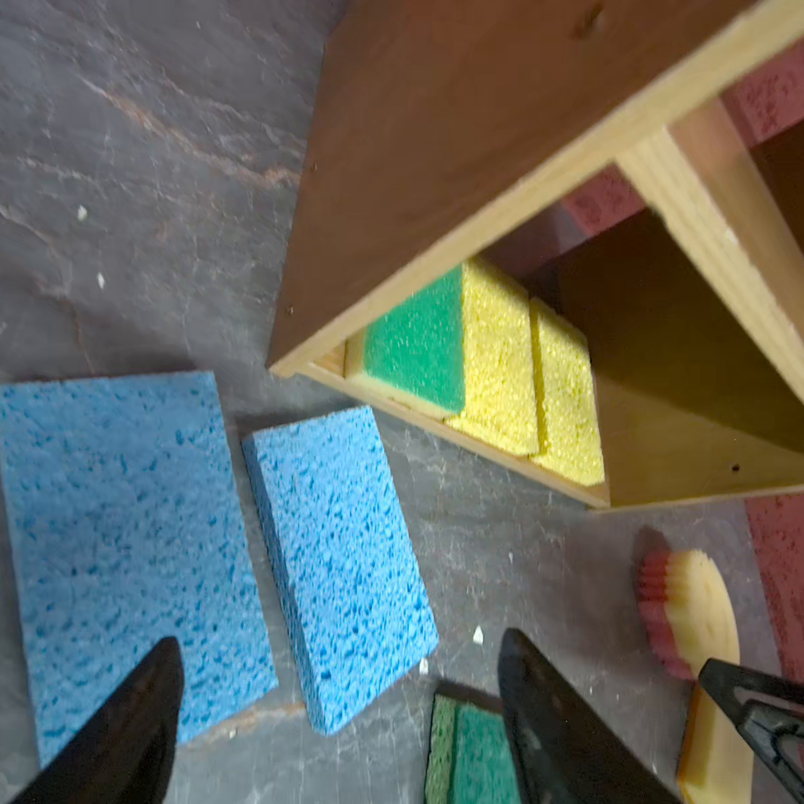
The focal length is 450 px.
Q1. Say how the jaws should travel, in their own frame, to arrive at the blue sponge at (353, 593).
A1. right 0.8 cm, down 8.3 cm, forward 9.0 cm

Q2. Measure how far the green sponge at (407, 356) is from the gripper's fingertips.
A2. 16.5 cm

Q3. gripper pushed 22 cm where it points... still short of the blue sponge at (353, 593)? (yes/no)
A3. no

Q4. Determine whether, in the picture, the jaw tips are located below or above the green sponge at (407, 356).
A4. below

